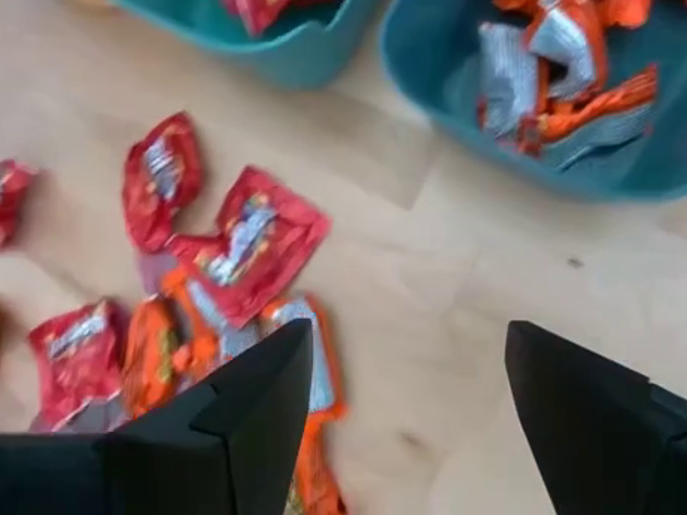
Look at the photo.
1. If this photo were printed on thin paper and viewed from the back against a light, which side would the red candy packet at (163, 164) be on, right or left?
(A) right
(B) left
A
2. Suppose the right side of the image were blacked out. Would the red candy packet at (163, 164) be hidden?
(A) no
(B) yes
A
